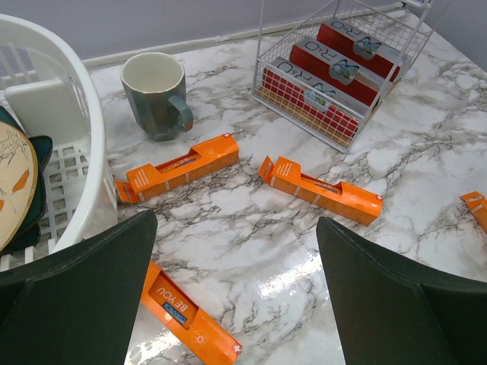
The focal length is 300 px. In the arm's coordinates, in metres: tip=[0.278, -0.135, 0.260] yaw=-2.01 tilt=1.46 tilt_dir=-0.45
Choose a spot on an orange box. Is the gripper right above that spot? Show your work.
Orange box: pixel (190, 323)
Spot straight below the gripper: (223, 314)
Error right in the picture: about -0.035 m
Error up in the picture: about -0.015 m
Picture right, in the arm's axes = (cos(yaw), sin(yaw)) = (cos(-2.01), sin(-2.01)) = (-0.425, -0.905)
Picture up, in the arm's axes = (-sin(yaw), cos(yaw)) = (0.905, -0.425)
Move = error right * picture right + error up * picture up = -0.035 * (-0.425, -0.905) + (-0.015) * (0.905, -0.425) = (0.001, 0.038) m
New position = tip + move = (0.278, -0.135) + (0.001, 0.038) = (0.279, -0.097) m
Distance to move = sqrt(0.001^2 + 0.038^2) = 0.038 m
Lined up (within 0.02 m)? 0.038 >= 0.02, so no
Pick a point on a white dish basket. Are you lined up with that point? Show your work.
White dish basket: pixel (48, 91)
Spot straight below the gripper: (223, 314)
Error right in the picture: about -0.237 m
Error up in the picture: about 0.246 m
Picture right, in the arm's axes = (cos(yaw), sin(yaw)) = (cos(-2.01), sin(-2.01)) = (-0.425, -0.905)
Picture up, in the arm's axes = (-sin(yaw), cos(yaw)) = (0.905, -0.425)
Move = error right * picture right + error up * picture up = -0.237 * (-0.425, -0.905) + 0.246 * (0.905, -0.425) = (0.323, 0.110) m
New position = tip + move = (0.278, -0.135) + (0.323, 0.110) = (0.601, -0.025) m
Distance to move = sqrt(0.323^2 + 0.110^2) = 0.341 m
Lined up (within 0.02 m)? 0.341 >= 0.02, so no
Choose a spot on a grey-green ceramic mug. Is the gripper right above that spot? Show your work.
Grey-green ceramic mug: pixel (153, 77)
Spot straight below the gripper: (223, 314)
Error right in the picture: about -0.112 m
Error up in the picture: about 0.293 m
Picture right, in the arm's axes = (cos(yaw), sin(yaw)) = (cos(-2.01), sin(-2.01)) = (-0.425, -0.905)
Picture up, in the arm's axes = (-sin(yaw), cos(yaw)) = (0.905, -0.425)
Move = error right * picture right + error up * picture up = -0.112 * (-0.425, -0.905) + 0.293 * (0.905, -0.425) = (0.313, -0.023) m
New position = tip + move = (0.278, -0.135) + (0.313, -0.023) = (0.591, -0.158) m
Distance to move = sqrt(0.313^2 + (-0.023)^2) = 0.314 m
Lined up (within 0.02 m)? 0.314 >= 0.02, so no
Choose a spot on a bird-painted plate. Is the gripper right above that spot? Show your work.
Bird-painted plate: pixel (19, 165)
Spot straight below the gripper: (223, 314)
Error right in the picture: about -0.243 m
Error up in the picture: about 0.142 m
Picture right, in the arm's axes = (cos(yaw), sin(yaw)) = (cos(-2.01), sin(-2.01)) = (-0.425, -0.905)
Picture up, in the arm's axes = (-sin(yaw), cos(yaw)) = (0.905, -0.425)
Move = error right * picture right + error up * picture up = -0.243 * (-0.425, -0.905) + 0.142 * (0.905, -0.425) = (0.232, 0.160) m
New position = tip + move = (0.278, -0.135) + (0.232, 0.160) = (0.510, 0.025) m
Distance to move = sqrt(0.232^2 + 0.160^2) = 0.282 m
Lined up (within 0.02 m)? 0.282 >= 0.02, so no
